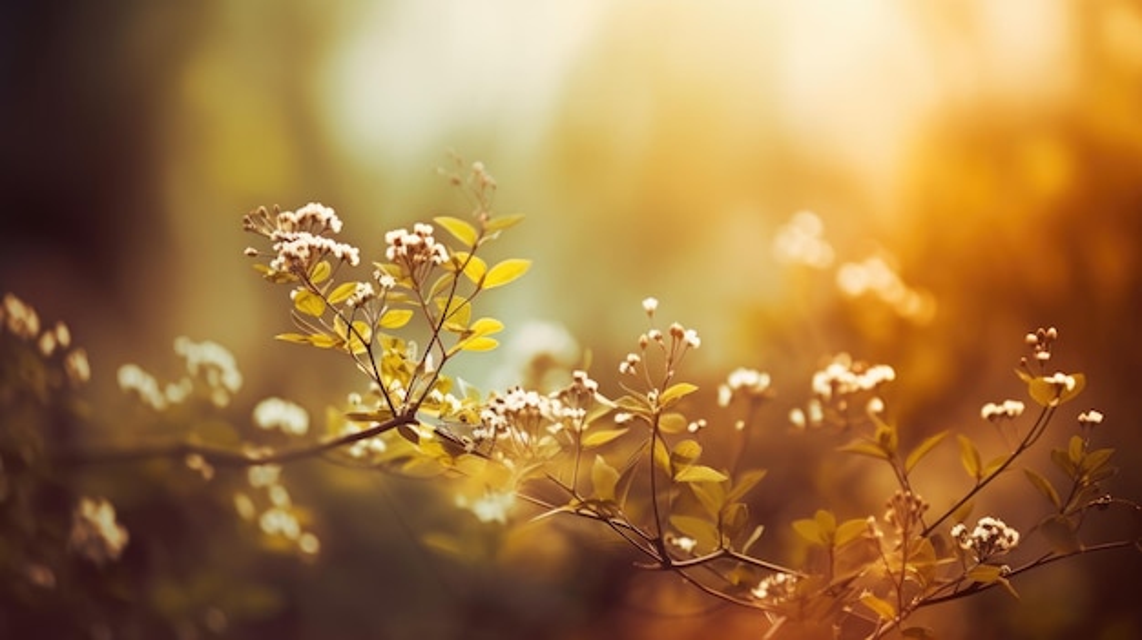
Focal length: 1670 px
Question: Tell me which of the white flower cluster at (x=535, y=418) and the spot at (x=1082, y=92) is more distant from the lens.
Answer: the spot at (x=1082, y=92)

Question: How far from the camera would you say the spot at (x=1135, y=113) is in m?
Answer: roughly 0.809 metres

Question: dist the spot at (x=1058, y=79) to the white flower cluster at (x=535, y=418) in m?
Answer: roughly 0.404 metres

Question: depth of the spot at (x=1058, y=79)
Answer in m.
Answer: roughly 0.844 metres

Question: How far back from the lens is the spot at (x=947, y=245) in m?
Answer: roughly 0.859 metres

